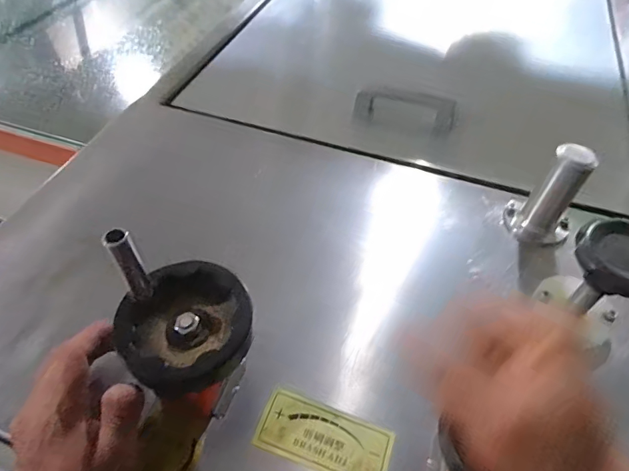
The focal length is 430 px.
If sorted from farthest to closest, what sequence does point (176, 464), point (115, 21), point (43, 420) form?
point (115, 21)
point (176, 464)
point (43, 420)

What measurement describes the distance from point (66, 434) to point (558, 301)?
0.430 meters

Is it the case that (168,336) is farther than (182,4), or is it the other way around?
(182,4)

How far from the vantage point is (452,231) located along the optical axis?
0.575m

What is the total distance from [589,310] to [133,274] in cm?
41.7

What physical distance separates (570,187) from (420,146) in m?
0.235

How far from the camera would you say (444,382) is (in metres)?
0.203

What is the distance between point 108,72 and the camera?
823 millimetres

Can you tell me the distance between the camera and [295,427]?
35.8 cm

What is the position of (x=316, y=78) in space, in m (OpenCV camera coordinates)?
(0.003, -0.275, 0.755)

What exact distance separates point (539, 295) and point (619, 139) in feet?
1.115

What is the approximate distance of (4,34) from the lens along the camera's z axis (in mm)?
873

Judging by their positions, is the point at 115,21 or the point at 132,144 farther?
the point at 115,21

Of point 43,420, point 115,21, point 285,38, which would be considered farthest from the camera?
point 115,21

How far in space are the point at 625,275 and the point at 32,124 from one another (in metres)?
0.891

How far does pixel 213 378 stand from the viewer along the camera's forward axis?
30.7 centimetres

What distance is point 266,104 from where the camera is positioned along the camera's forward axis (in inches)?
27.93

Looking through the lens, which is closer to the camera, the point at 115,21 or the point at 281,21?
the point at 281,21

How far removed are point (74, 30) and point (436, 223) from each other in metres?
0.945

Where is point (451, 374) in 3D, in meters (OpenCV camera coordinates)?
(0.064, 0.065, 0.203)

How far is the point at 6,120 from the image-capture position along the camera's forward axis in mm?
719

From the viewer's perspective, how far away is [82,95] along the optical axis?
2.652 feet

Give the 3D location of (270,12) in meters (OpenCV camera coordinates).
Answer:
(-0.089, -0.447, 0.870)
